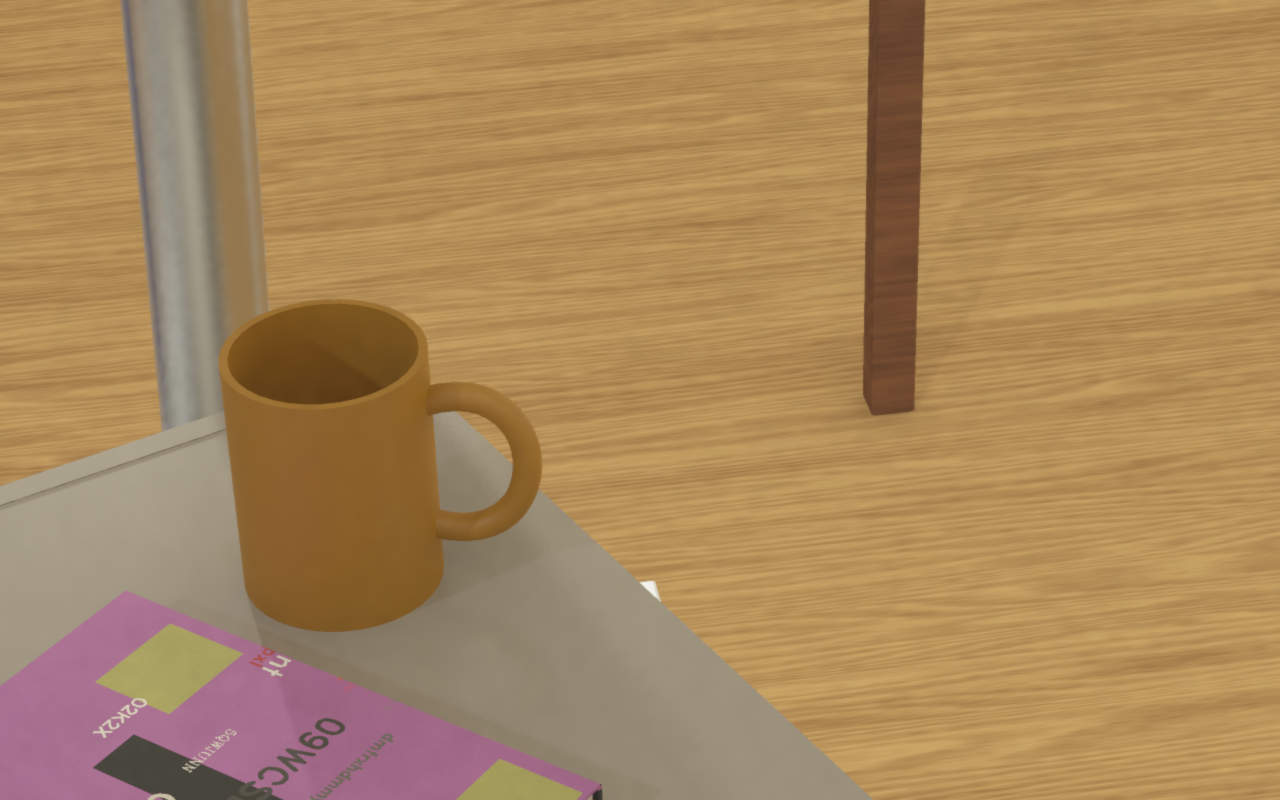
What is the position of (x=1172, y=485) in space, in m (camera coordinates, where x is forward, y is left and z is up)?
(3.522, -0.614, -0.099)

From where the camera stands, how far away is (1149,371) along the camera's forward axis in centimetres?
373.0

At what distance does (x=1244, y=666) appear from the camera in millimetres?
3235

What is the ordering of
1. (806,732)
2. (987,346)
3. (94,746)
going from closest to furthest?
1. (94,746)
2. (806,732)
3. (987,346)

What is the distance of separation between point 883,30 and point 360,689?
248.0 cm

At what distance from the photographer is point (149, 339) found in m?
3.854

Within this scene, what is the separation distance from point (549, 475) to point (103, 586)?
251.9cm

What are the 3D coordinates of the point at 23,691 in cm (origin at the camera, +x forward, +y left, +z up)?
(98.5, 19.9, -9.4)

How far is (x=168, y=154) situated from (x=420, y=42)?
332.6 cm

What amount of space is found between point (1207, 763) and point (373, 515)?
7.290 feet

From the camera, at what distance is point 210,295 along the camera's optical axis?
1.292 metres

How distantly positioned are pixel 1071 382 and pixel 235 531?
2.717 meters

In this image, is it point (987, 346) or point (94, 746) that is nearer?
point (94, 746)

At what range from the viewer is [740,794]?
3.127 feet

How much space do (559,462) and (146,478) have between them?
8.158 feet

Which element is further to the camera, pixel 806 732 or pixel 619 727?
pixel 806 732

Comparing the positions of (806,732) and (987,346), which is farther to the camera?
(987,346)

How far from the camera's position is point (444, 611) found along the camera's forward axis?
3.404ft

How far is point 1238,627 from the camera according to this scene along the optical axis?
329.2 cm

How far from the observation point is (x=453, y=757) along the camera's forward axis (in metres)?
0.952

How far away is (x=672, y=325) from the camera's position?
3.850 m

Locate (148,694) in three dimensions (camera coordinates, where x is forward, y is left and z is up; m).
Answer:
(0.982, 0.158, -0.095)

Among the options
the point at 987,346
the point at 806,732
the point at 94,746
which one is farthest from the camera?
the point at 987,346
